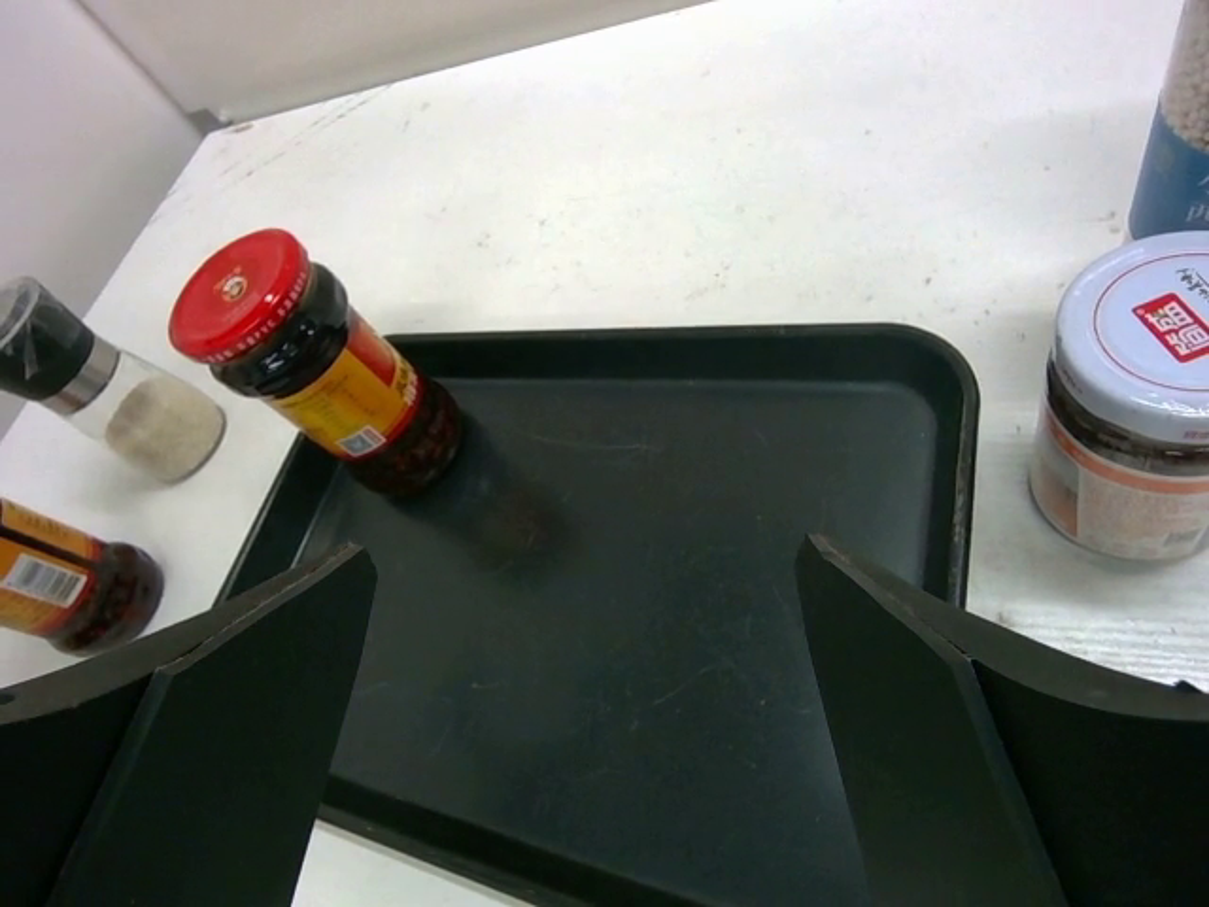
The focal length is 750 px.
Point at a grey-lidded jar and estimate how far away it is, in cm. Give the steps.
Position in the image: (123, 401)
Edges: (71, 422), (120, 350)
Size in the image = √((120 - 71)² + (422 - 350)²) = 87 px
Actual size ≈ 4.9 cm
Distance from the camera = focal length · actual size / size in the image = 750 · 4.9 / 87 = 42.2 cm
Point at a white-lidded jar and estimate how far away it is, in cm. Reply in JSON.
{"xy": [1119, 473], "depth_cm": 20.7}
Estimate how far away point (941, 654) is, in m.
0.085
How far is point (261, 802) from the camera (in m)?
0.101
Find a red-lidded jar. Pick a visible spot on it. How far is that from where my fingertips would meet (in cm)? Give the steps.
Where the fingertips would meet: at (582, 556), depth ≈ 14.9 cm
Red-lidded jar: at (261, 312), depth ≈ 28.6 cm
Forward = object depth - fingertip depth = 28.6 - 14.9 = 13.7 cm
Right of the fingertips ≈ -12.9 cm
Down from the fingertips ≈ -7.6 cm
Distance = √(forward² + right² + down²) = √(13.7² + (-12.9)² + (-7.6)²) = 20.3 cm
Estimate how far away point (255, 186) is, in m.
0.645
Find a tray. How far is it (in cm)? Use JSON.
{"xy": [586, 722], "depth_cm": 29.5}
